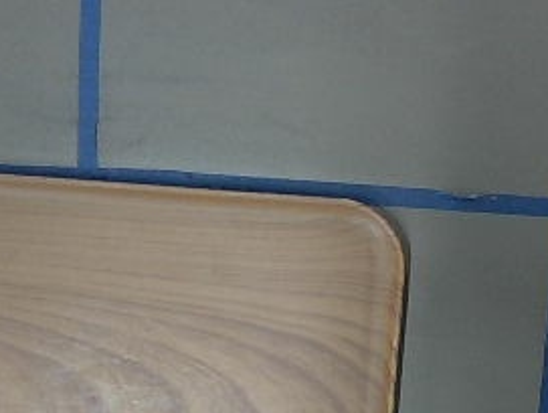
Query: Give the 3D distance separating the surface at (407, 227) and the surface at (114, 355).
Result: I'd say 165 millimetres.
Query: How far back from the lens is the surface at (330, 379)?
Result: About 477 millimetres from the camera.
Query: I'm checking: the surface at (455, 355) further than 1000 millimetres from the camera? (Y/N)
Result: N
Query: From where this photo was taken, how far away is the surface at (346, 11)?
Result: The surface at (346, 11) sits about 473 millimetres away.
